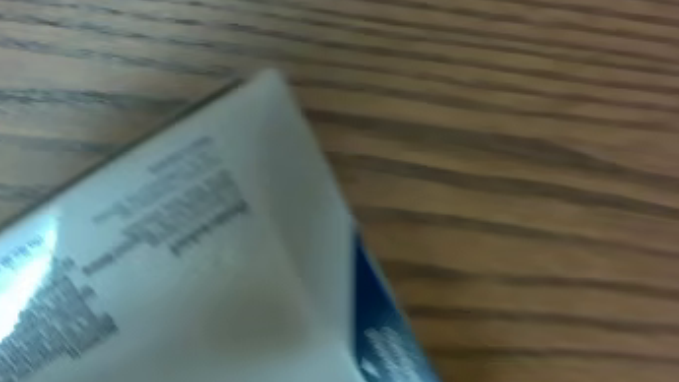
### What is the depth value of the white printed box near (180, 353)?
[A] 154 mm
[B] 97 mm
B

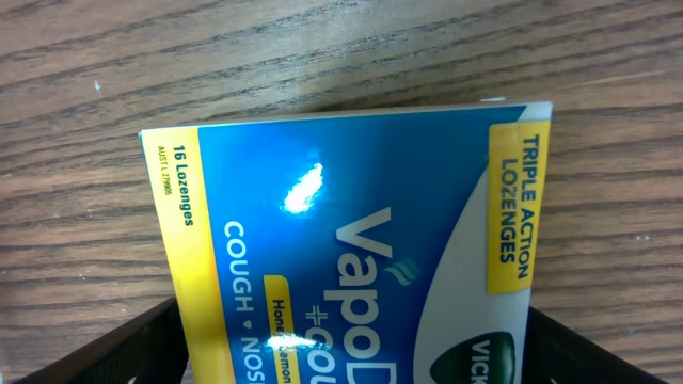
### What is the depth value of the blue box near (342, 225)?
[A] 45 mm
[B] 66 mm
B

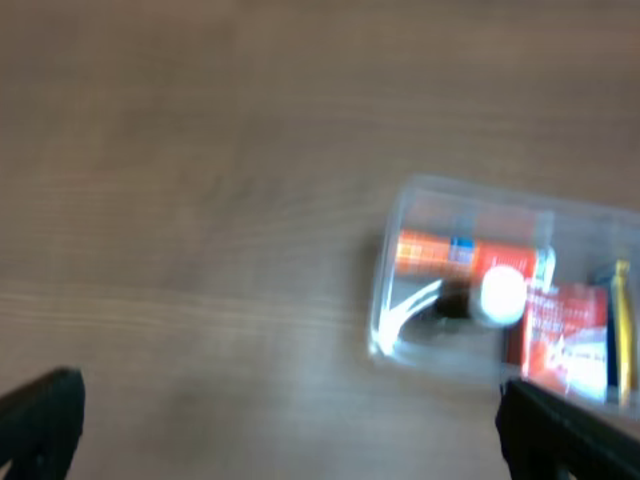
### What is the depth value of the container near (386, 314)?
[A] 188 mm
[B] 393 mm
B

